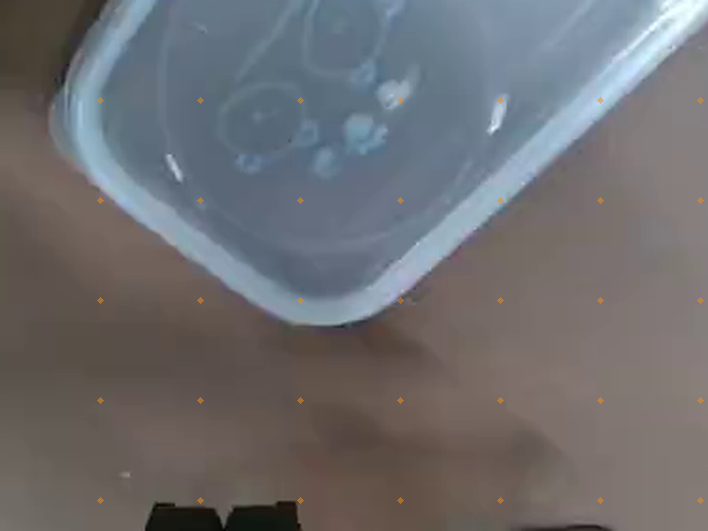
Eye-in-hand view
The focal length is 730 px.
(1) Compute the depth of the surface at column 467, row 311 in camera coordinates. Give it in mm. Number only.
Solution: 235
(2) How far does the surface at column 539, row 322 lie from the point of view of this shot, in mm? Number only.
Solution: 238
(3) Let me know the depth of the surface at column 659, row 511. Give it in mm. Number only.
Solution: 281
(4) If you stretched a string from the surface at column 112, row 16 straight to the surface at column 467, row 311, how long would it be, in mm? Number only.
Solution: 135
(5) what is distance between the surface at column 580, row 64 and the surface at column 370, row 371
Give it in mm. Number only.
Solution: 112
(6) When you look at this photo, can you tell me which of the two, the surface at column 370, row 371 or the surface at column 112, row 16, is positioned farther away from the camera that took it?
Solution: surface at column 370, row 371
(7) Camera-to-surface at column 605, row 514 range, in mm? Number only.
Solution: 280
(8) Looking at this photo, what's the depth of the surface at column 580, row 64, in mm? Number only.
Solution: 199
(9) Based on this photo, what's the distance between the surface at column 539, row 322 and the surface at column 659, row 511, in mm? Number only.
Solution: 102
